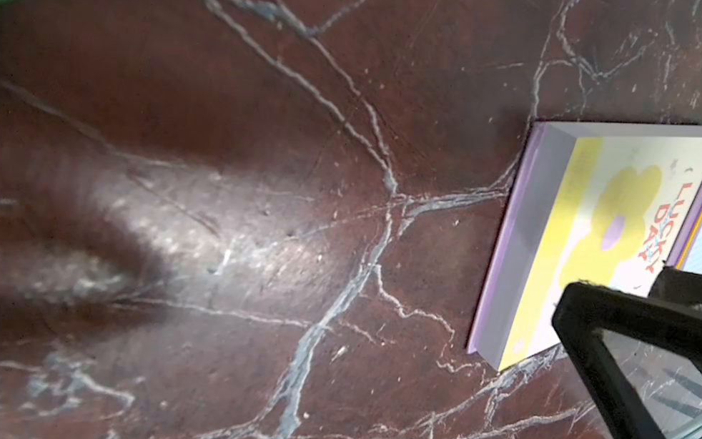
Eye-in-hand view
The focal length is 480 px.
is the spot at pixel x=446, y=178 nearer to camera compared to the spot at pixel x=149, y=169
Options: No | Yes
No
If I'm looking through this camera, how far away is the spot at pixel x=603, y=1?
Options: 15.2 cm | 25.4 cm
15.2 cm
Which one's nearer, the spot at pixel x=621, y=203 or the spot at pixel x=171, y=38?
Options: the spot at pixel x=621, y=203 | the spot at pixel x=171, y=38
the spot at pixel x=171, y=38
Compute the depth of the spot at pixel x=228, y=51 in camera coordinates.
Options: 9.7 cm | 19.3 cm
9.7 cm
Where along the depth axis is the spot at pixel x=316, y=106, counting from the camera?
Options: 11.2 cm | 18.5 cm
11.2 cm
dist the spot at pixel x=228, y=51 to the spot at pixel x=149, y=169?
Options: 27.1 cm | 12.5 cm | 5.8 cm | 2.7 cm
2.7 cm
